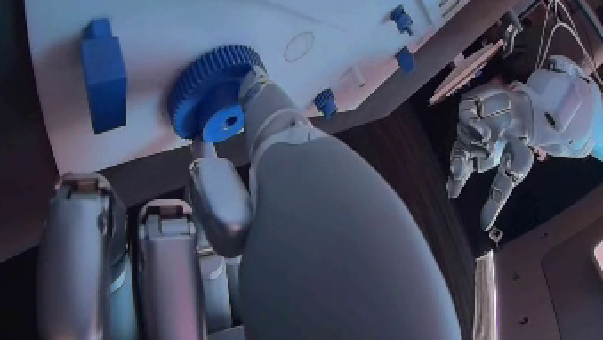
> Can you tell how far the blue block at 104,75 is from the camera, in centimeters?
approx. 5.7 centimeters
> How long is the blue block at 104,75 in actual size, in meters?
approx. 0.031 meters
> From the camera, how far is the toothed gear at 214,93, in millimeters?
approx. 119 millimeters
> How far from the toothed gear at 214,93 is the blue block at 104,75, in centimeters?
approx. 6.7 centimeters
